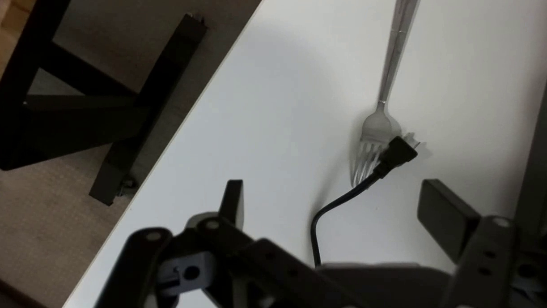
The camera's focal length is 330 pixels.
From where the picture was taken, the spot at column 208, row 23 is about 104.5cm away.
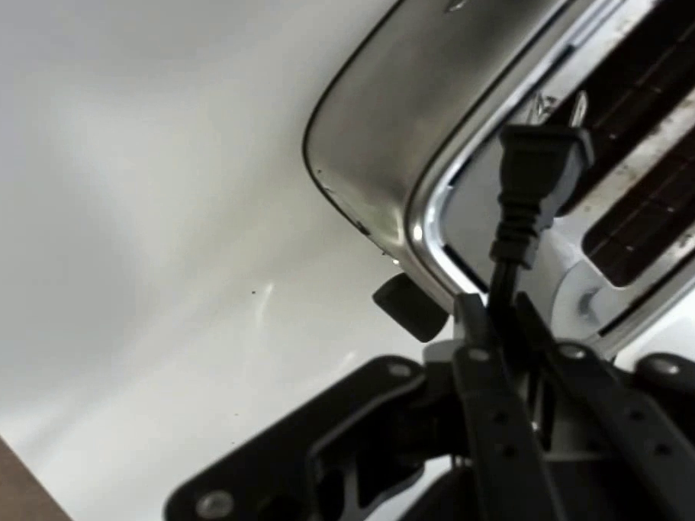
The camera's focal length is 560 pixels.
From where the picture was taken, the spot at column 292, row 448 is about 9.6cm away.
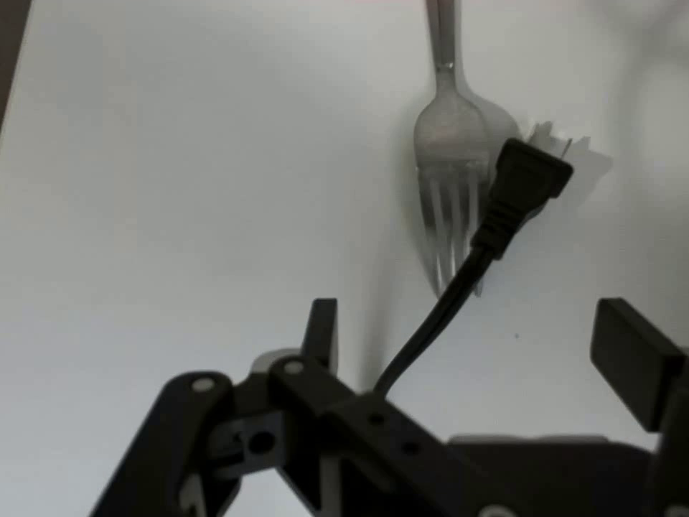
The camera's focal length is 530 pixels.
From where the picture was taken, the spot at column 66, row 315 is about 20.6cm away.
